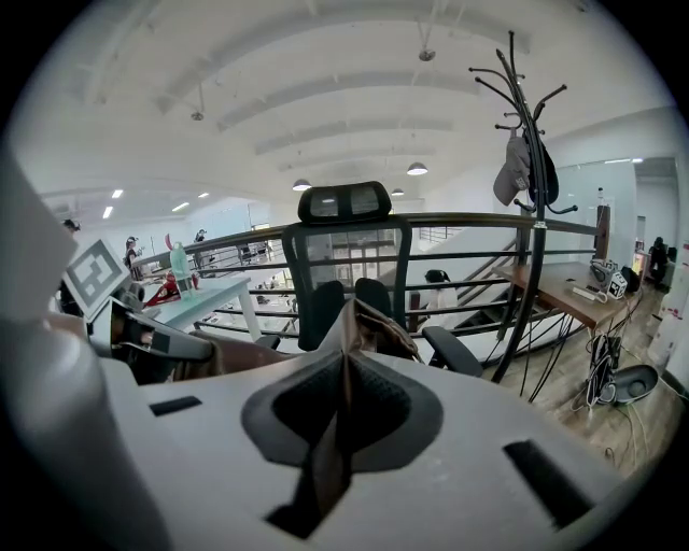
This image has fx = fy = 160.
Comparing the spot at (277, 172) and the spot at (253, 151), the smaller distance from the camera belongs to the spot at (253, 151).
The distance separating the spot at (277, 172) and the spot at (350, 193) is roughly 5.495 m.
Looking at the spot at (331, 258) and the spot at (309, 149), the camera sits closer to the spot at (331, 258).
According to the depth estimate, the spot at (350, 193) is 0.620 m from the camera.
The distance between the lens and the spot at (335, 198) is 0.621 m.
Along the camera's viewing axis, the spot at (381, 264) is 0.616 m out.
